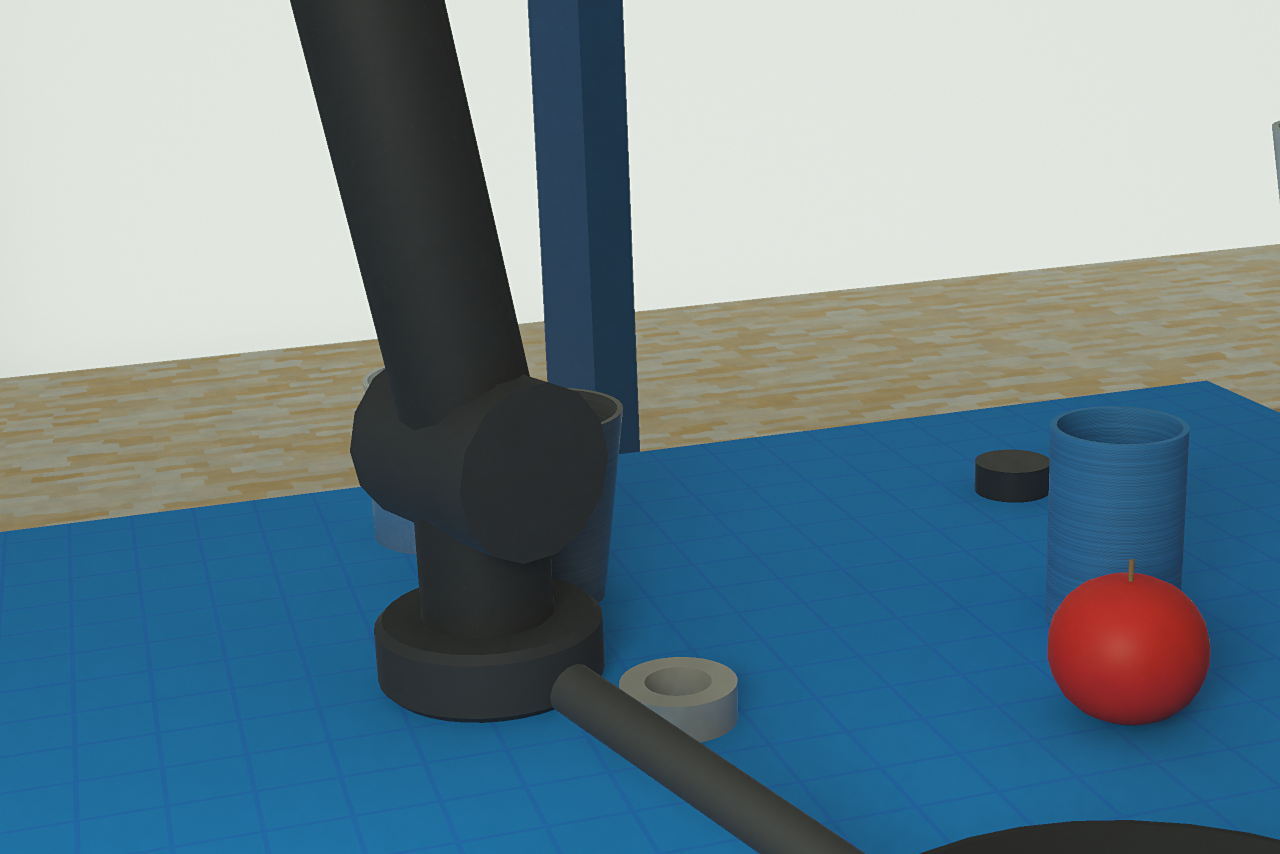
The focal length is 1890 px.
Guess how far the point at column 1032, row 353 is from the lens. About 199.4 inches
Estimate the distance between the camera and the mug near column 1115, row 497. About 36.9 inches
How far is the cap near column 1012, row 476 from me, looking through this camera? About 45.9 inches
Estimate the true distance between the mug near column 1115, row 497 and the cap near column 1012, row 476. About 9.0 inches
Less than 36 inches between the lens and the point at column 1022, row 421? No
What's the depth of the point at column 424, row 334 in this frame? About 33.7 inches
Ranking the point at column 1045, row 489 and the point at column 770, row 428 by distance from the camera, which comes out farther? The point at column 770, row 428
